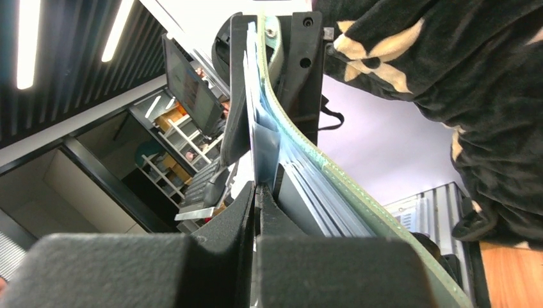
The depth of the spot at pixel (57,209) is 4.01m.
The depth of the spot at pixel (513,206) is 0.40m.
The depth of the spot at pixel (469,50) is 0.31m.
The depth of the spot at pixel (66,54) is 2.91m.
The depth of the spot at pixel (142,108) is 4.39m.
The depth of the spot at pixel (102,188) is 3.82m.
The picture puts the spot at pixel (166,223) at a depth of 4.31m.
